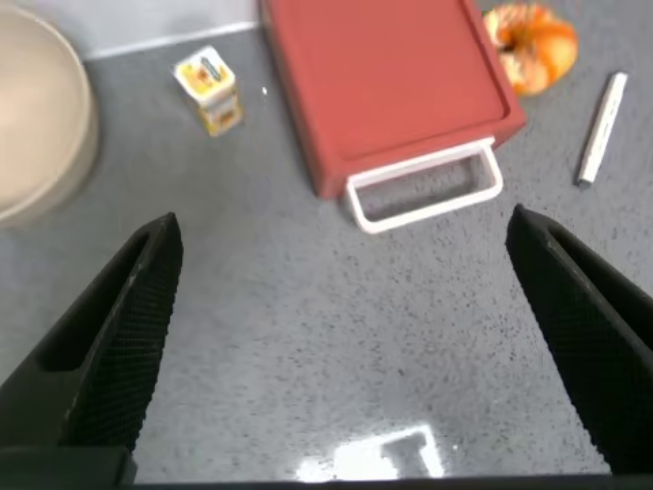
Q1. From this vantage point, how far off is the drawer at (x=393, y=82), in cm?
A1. It's about 41.2 cm away.

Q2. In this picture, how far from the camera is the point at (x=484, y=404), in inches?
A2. Estimated at 17.1 in.

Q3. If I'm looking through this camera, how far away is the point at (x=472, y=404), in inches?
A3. Depth: 17.0 in.

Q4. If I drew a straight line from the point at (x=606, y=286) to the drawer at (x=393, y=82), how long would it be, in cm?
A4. About 35.8 cm.

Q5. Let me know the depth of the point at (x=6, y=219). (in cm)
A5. Maybe 33.9 cm.

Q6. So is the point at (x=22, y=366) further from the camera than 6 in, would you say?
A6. no

